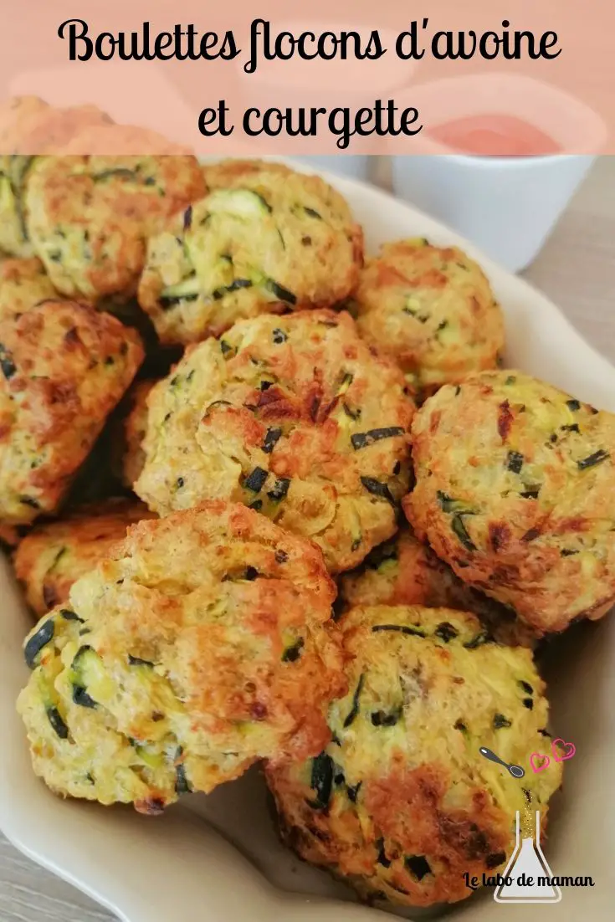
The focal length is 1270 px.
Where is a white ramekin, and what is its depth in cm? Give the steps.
Position in the image: (498, 182)
Endpoints: (392, 173), (599, 147)
Size in the image = sqrt((599 - 392)^2 + (173 - 147)^2) = 209 px
Real size ≈ 6.0 cm
Distance from the camera = focal length * real size / size in the image = 1270 * 6.0 / 209 = 36.5 cm
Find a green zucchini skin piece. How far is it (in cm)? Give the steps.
Position in the image: (322, 780)
Endpoints: (320, 809), (323, 752)
Size in the image = sqrt((323 - 320)^2 + (809 - 752)^2) = 57 px
Real size ≈ 1.0 cm
Distance from the camera = focal length * real size / size in the image = 1270 * 1.0 / 57 = 22.3 cm
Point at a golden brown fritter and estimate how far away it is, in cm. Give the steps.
Position in the image: (184, 659)
Endpoints: (35, 765), (323, 566)
Size in the image = sqrt((323 - 35)^2 + (765 - 566)^2) = 350 px
Real size ≈ 6.0 cm
Distance from the camera = focal length * real size / size in the image = 1270 * 6.0 / 350 = 21.8 cm
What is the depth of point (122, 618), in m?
0.21
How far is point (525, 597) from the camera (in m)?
0.24
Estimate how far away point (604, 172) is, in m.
0.43
